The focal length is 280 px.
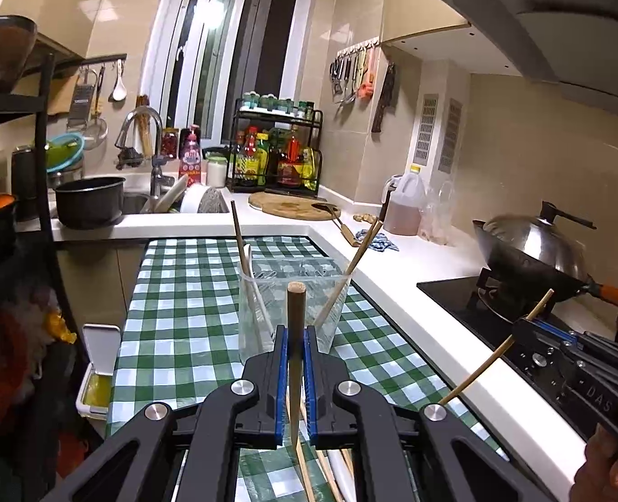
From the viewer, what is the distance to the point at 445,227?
3.035ft

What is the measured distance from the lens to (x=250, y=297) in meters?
0.325

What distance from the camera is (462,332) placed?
17.23 inches

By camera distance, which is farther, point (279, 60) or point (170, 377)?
point (279, 60)

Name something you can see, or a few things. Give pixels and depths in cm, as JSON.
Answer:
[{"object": "green checked cloth", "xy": [188, 313], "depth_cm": 45.1}, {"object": "white-handled utensil", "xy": [344, 471], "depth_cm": 22.9}]

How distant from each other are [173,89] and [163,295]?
111.9cm

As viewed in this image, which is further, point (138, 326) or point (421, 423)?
point (138, 326)

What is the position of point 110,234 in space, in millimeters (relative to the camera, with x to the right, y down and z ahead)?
(-542, -52, 624)

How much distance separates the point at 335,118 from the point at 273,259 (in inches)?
30.07

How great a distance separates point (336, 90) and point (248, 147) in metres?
0.471

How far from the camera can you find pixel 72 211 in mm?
505

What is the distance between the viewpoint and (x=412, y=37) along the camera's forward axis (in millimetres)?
664

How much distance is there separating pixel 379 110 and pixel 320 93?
478 mm

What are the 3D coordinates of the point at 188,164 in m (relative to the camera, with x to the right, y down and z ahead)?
(-0.516, -0.377, 1.081)

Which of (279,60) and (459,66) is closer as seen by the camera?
(459,66)

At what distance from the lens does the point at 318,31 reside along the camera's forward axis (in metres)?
1.104

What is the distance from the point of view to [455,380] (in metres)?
0.360

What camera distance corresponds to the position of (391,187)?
0.966 meters
